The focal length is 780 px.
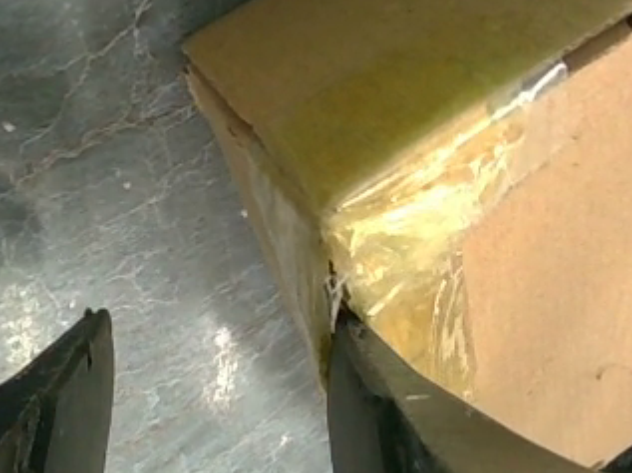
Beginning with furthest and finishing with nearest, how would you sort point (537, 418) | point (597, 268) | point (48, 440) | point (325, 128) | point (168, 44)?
1. point (537, 418)
2. point (597, 268)
3. point (168, 44)
4. point (325, 128)
5. point (48, 440)

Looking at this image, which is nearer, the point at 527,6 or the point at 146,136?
the point at 527,6

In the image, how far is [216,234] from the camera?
7.01 inches

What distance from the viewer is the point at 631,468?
0.48 meters

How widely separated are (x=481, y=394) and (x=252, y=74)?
0.296ft

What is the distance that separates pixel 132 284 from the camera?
170 mm

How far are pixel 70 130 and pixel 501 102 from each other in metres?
0.07

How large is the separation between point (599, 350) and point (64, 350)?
13.6 centimetres

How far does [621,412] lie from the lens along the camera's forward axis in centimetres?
23.7

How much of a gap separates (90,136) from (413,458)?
0.09m

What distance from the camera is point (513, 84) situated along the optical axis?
0.12 metres

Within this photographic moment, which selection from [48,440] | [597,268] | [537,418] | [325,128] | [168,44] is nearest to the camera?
[48,440]

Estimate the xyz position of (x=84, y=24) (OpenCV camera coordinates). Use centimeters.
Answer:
(-4.0, -3.6, 13.0)

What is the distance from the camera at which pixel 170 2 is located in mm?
138

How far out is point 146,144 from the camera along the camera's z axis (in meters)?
0.15

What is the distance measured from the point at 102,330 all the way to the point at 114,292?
0.04m

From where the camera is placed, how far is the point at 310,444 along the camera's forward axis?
258mm

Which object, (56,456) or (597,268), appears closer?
(56,456)

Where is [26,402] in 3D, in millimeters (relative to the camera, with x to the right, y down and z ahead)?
(-37, 21, 96)

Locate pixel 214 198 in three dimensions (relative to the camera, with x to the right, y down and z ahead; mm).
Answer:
(-23, -8, 172)

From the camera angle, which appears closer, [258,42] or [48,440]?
[48,440]

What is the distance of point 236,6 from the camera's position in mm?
148

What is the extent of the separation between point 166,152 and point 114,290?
34 mm
